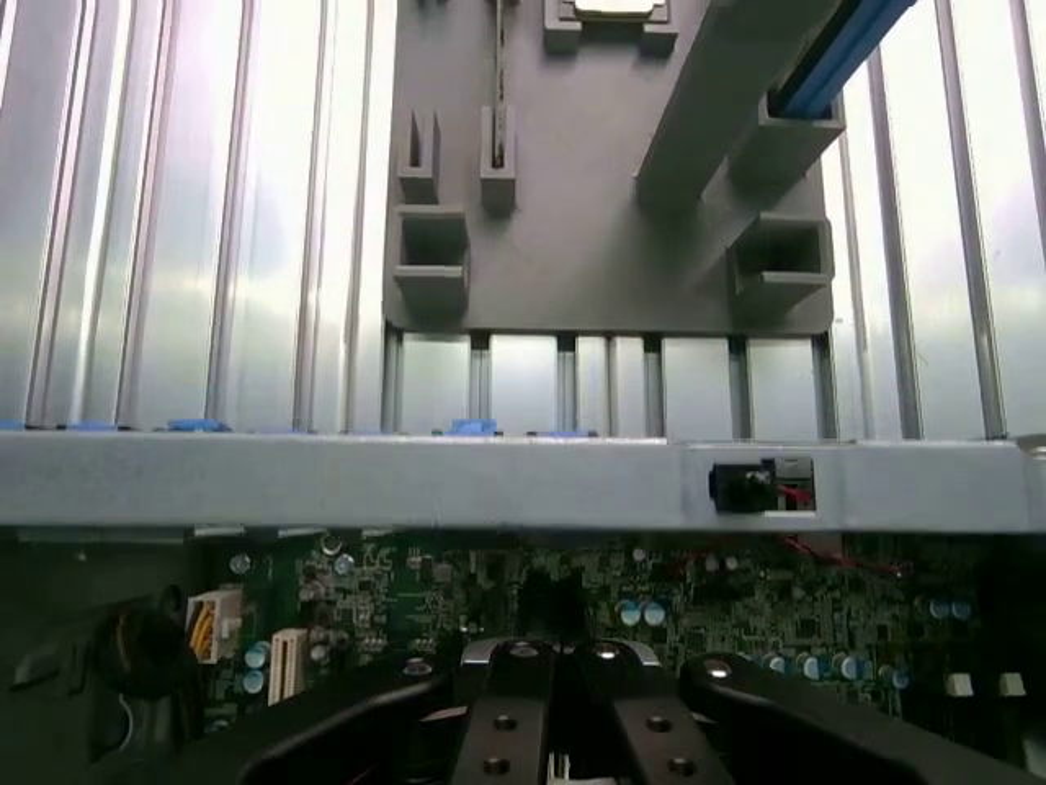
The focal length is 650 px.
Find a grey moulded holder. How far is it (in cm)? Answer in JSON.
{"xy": [430, 273], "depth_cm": 26.0}
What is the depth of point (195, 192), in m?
0.309
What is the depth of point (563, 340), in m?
0.303
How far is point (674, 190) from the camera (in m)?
0.295
